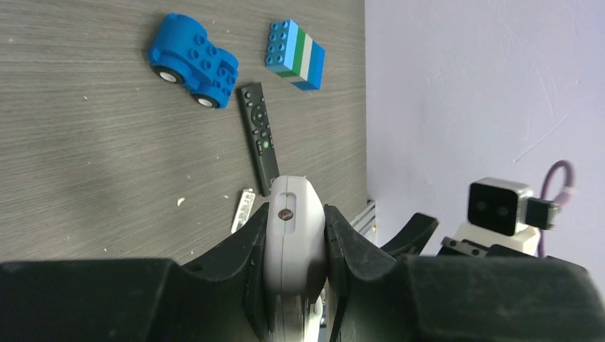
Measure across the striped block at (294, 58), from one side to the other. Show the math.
True size ≈ 7.5 cm
Opposite edges: (291, 83), (299, 29)
Apparent size = √((299 − 291)² + (83 − 29)²) = 55 px
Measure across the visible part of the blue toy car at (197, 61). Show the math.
True size ≈ 9.2 cm
Opposite edges: (156, 34), (233, 86)
Apparent size = √((233 − 156)² + (86 − 34)²) = 93 px
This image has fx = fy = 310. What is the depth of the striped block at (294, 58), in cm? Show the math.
Depth = focal length × true size ÷ apparent size = 310 × 7.5 ÷ 55 = 42.3 cm
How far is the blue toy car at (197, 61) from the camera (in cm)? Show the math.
Depth = focal length × true size ÷ apparent size = 310 × 9.2 ÷ 93 = 30.7 cm
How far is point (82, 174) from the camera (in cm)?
25.1
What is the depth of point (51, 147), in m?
0.23
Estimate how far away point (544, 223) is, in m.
0.24
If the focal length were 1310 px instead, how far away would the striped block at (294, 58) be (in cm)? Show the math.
Depth = focal length × true size ÷ apparent size = 1310 × 7.5 ÷ 55 = 178.6 cm
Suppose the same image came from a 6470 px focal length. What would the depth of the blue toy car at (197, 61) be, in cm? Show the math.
Depth = focal length × true size ÷ apparent size = 6470 × 9.2 ÷ 93 = 640.0 cm
